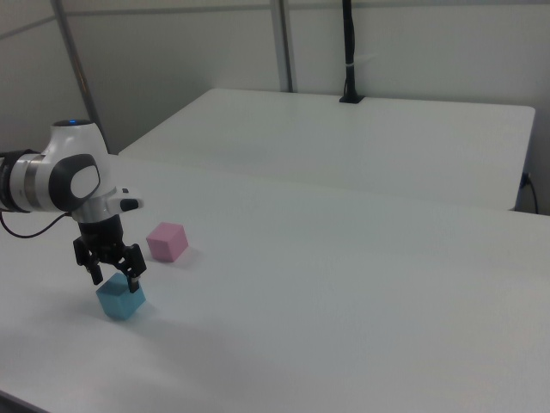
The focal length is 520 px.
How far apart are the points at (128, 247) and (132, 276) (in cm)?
6.2
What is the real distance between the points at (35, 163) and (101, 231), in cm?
18.8
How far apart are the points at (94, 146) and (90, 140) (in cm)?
1.2
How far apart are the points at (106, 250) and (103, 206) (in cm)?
10.7
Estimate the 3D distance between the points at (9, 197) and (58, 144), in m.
0.113
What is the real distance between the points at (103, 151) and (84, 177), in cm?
8.5
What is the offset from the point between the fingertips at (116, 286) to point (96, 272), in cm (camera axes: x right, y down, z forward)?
-4.2, -2.7, 0.5
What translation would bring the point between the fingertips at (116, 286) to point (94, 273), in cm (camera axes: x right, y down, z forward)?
-4.4, -2.6, 0.1
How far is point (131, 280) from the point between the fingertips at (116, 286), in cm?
6.0
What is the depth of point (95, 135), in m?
0.906
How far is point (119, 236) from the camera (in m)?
0.994
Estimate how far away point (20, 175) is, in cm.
82.6
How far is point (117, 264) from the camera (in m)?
1.002
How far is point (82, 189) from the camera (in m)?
0.855
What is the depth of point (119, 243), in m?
0.998
